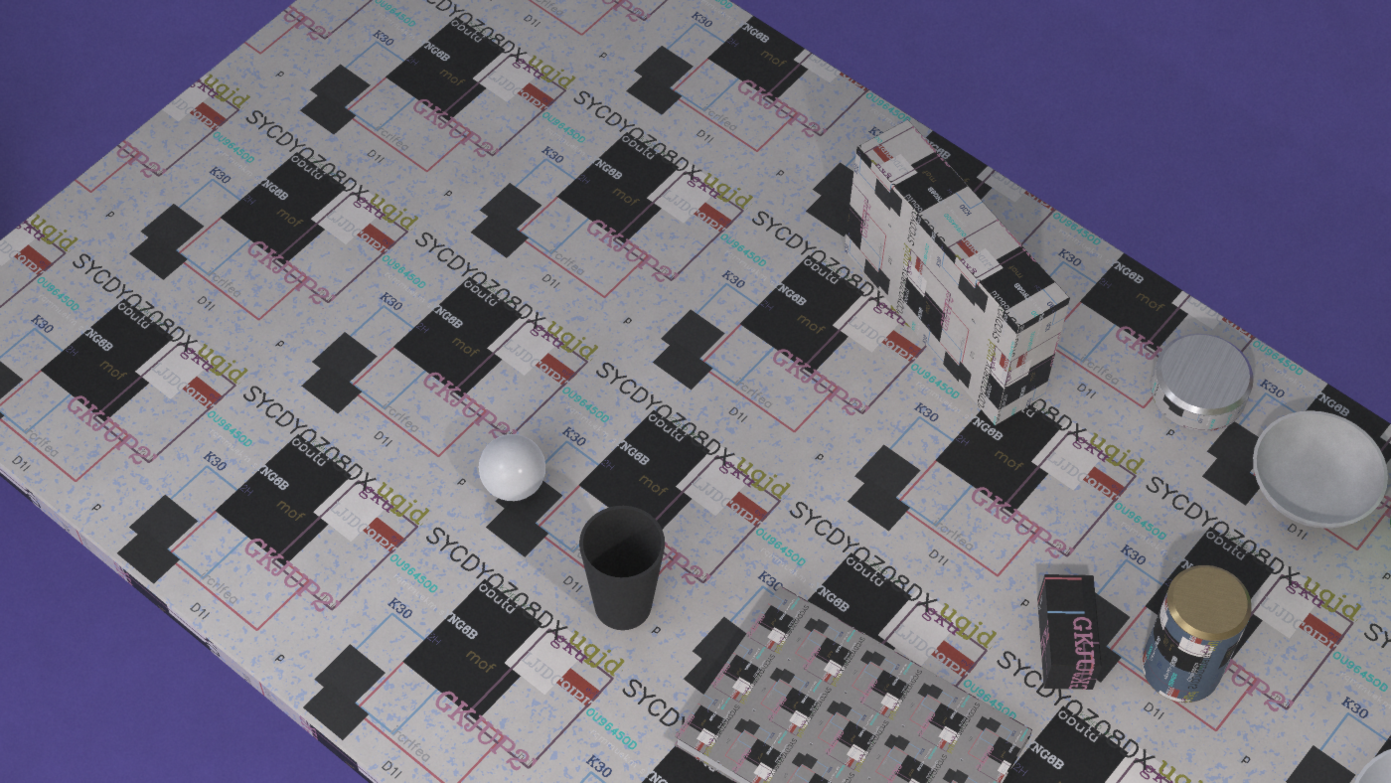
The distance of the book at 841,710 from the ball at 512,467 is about 0.34 m.
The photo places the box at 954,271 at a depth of 2.02 m.
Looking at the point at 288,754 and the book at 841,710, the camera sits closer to the book at 841,710.
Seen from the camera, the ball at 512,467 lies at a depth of 2.01 m.
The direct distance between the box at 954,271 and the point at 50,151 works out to 1.44 m.
